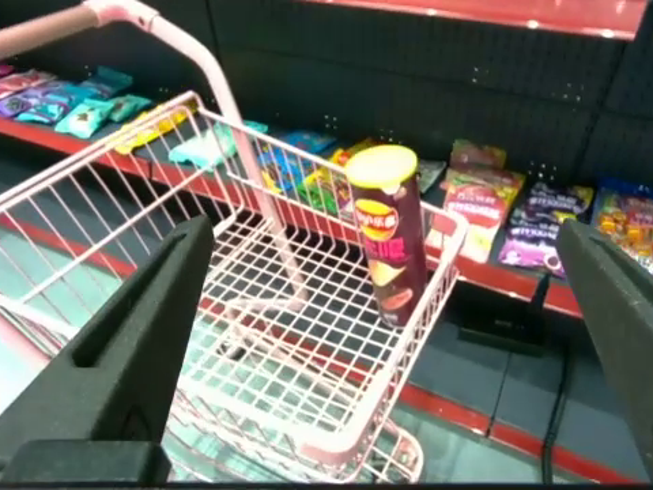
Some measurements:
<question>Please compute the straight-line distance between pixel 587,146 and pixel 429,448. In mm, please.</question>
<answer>719 mm.</answer>
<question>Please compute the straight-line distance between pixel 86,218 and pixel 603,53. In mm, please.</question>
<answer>1508 mm.</answer>
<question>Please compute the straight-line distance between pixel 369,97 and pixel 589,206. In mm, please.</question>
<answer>495 mm.</answer>
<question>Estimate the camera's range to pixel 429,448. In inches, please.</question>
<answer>38.4 in.</answer>
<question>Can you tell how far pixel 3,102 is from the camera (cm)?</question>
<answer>129.8 cm.</answer>
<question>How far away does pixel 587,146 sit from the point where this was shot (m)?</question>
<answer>0.807 m.</answer>
